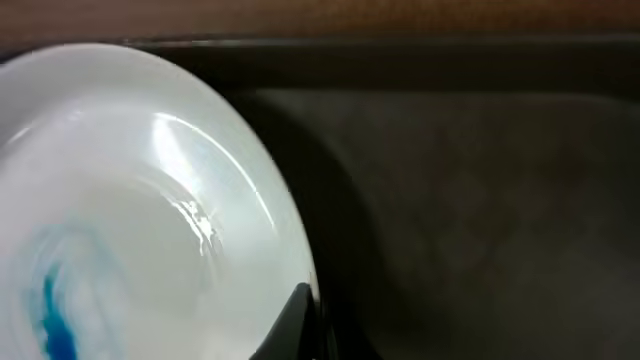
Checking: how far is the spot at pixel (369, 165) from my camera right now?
Somewhere near 10.7 centimeters.
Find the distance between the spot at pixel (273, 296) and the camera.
Roughly 10.8 centimeters from the viewpoint.
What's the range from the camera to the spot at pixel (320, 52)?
Maybe 10.9 centimeters.
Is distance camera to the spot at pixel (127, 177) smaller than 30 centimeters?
yep
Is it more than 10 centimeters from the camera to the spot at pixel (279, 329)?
nope
